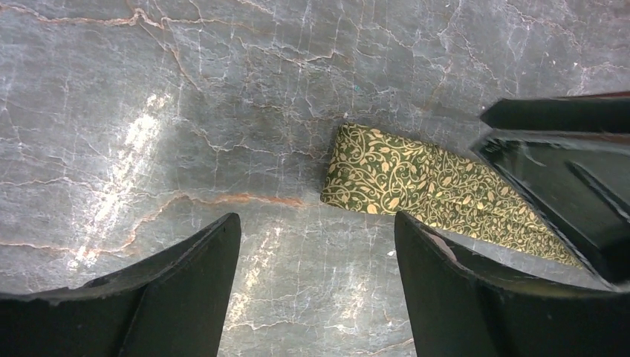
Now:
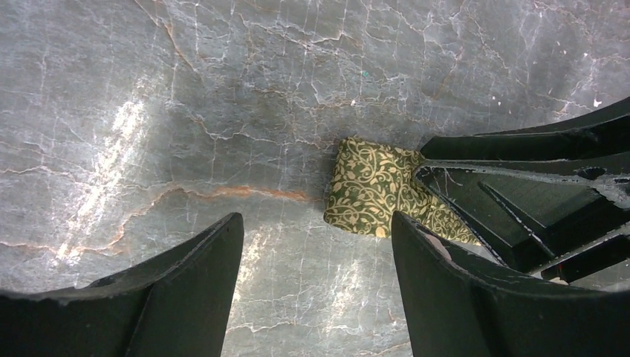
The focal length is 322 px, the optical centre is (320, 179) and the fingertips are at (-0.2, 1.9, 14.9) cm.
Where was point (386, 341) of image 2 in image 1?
[382, 340]
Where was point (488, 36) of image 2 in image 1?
[476, 49]
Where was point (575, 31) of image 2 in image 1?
[564, 42]
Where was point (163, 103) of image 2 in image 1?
[170, 119]
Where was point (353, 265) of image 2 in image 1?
[348, 268]
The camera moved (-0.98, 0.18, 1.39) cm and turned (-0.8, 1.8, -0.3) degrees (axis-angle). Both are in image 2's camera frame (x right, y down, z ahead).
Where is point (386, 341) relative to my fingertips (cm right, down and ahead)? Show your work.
Same point in image 1: (382, 340)
Lens distortion: small
With the camera's turn undone = (382, 340) rotated by (0.8, -1.8, 0.3) degrees = (370, 334)
Parallax in x = 370 - 386 = -16 px
Pixels from centre = 370 - 320 = 50 px
Depth = (focal length · move right - pixels from centre · move ahead) / parallax = (322 · (-0.98) - 50 · 1.39) / (-16) = (-315.56 - 69.5) / (-16) = -385.06 / (-16) = 24.1 cm
Right of the camera = (x - centre x) · depth / focal length = (386 - 320) · 24.1 / 322 = 4.9 cm
Down from the camera = (y - centre y) · depth / focal length = (341 - 179) · 24.1 / 322 = 12.1 cm
Offset = (right, down, depth) - fingertips = (4.9, 12.1, 24.1) - (-0.2, 1.9, 14.9) = (5.1, 10.2, 9.2) cm
Would closing now pinch that exact spot? no
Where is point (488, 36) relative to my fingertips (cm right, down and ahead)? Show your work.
Same point in image 1: (476, 49)
Lens distortion: small
With the camera's turn undone = (476, 49) rotated by (0.8, -1.8, 0.3) degrees = (465, 46)
Parallax in x = 465 - 488 = -23 px
Pixels from centre = 465 - 320 = 145 px
Depth = (focal length · move right - pixels from centre · move ahead) / parallax = (322 · (-0.98) - 145 · 1.39) / (-23) = (-315.56 - 201.55) / (-23) = -517.11 / (-23) = 22.5 cm
Right of the camera ≈ 11.9 cm
Down from the camera ≈ -10.1 cm
Offset = (right, down, depth) - fingertips = (11.9, -10.1, 22.5) - (-0.2, 1.9, 14.9) = (12.1, -12.0, 7.6) cm
Would closing now pinch that exact spot? no
